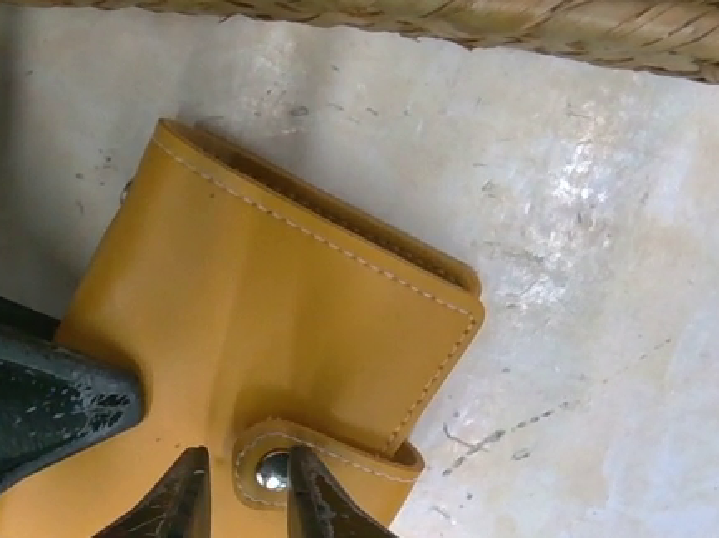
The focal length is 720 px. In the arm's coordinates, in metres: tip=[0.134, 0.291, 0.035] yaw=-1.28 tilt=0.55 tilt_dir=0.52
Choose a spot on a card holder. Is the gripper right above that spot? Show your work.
Card holder: pixel (261, 298)
Going straight down, the gripper lands at: (250, 452)
Offset right in the picture ≈ 0.002 m
Offset up in the picture ≈ 0.033 m
Picture right, in the arm's axes = (cos(yaw), sin(yaw)) = (cos(-1.28), sin(-1.28)) = (0.287, -0.958)
Picture up, in the arm's axes = (-sin(yaw), cos(yaw)) = (0.958, 0.287)
Move = offset right × picture right + offset up × picture up = 0.002 × (0.287, -0.958) + 0.033 × (0.958, 0.287) = (0.032, 0.008) m
Target = tip + move = (0.134, 0.291) + (0.032, 0.008) = (0.166, 0.299) m
Distance to move = √(0.032² + 0.008²) = 0.033 m
Lined up (within 0.02 m)? 0.033 ≥ 0.02, so no
